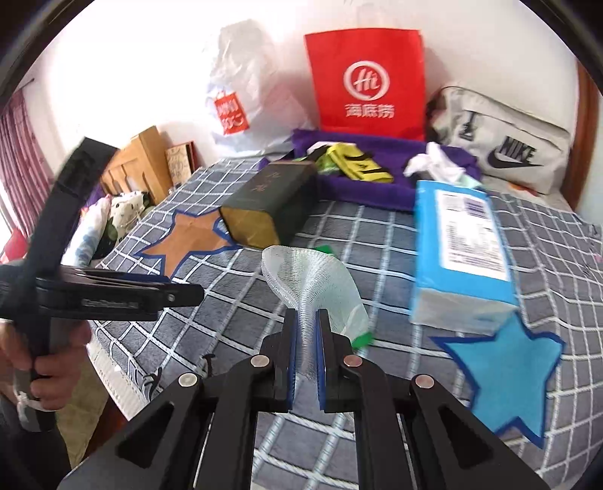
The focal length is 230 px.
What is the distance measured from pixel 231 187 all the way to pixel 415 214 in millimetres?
323

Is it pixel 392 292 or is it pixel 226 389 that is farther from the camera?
pixel 392 292

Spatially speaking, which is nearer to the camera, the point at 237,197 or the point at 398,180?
the point at 237,197

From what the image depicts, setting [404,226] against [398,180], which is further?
[398,180]

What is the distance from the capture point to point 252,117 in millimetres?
402

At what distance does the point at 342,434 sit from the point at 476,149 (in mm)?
494

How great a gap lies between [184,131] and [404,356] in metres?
0.970

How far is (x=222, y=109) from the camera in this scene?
40.7cm

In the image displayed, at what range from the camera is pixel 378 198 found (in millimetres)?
289

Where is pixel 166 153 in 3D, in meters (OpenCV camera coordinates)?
(-0.593, -0.433, 0.780)

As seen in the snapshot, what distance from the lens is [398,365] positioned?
0.159 meters

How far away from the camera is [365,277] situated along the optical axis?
22.7 cm

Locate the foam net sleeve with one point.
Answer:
[313, 279]

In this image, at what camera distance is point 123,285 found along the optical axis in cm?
10.4

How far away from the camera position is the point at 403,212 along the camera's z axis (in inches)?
11.33

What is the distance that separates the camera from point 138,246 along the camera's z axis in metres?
0.324

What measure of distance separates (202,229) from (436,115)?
1.655 ft

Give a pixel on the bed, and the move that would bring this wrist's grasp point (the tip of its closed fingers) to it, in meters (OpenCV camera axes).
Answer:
(234, 313), offset (-0.072, 0.020, 0.087)

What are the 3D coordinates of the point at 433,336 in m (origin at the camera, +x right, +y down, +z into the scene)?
(0.110, 0.069, 0.171)
